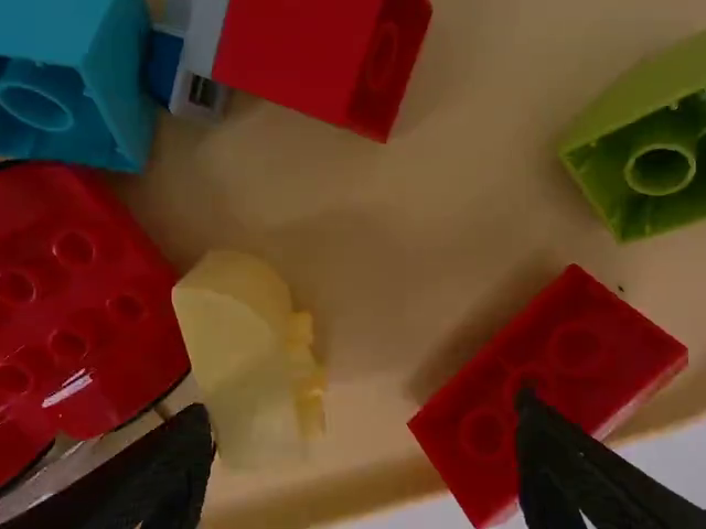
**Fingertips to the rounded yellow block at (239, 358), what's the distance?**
0.031 m

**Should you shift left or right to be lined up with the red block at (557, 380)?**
right

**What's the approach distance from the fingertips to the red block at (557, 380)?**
0.013 m

